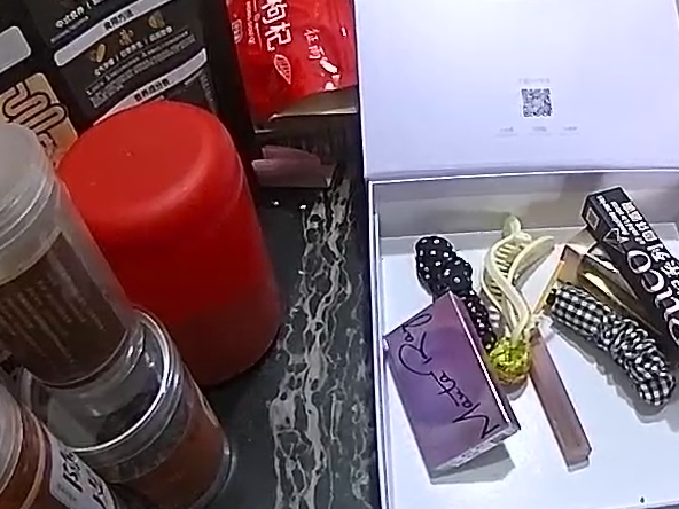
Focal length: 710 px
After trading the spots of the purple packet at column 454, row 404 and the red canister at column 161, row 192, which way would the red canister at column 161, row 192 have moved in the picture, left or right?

Right

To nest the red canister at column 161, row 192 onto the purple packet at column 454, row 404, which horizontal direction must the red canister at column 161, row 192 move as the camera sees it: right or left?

Right

